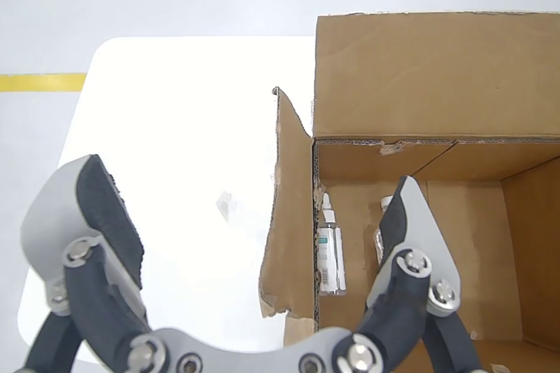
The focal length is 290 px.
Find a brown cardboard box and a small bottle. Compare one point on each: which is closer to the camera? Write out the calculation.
Brown cardboard box: at (494, 109), depth ~ 28.0 cm
Small bottle: at (330, 262), depth ~ 38.9 cm
Depths: 28.0 < 38.9
Closer to the camera: brown cardboard box
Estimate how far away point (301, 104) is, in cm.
50.9
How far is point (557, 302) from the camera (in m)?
0.311
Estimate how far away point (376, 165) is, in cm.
38.3
